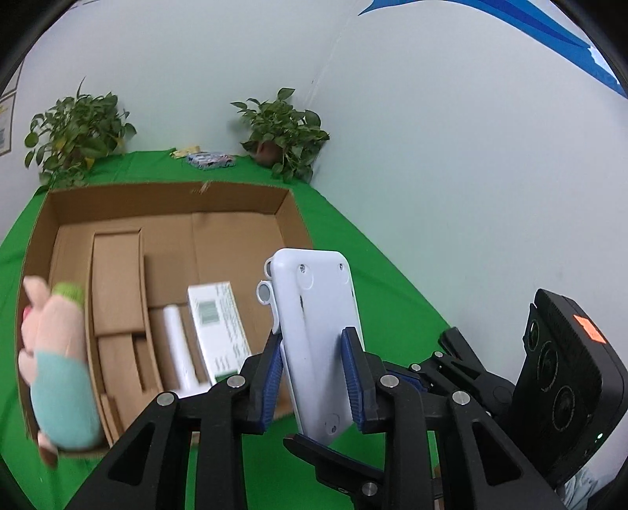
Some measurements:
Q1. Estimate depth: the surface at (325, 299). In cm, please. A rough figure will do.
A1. 14 cm.

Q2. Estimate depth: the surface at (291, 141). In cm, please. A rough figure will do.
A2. 92 cm.

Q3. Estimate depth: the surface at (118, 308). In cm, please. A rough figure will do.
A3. 22 cm.

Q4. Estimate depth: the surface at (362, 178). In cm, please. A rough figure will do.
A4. 82 cm.

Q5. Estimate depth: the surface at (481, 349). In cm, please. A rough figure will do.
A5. 52 cm.

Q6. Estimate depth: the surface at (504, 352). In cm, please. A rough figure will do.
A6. 46 cm.

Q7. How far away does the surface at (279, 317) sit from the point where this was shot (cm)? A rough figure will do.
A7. Looks like 12 cm.

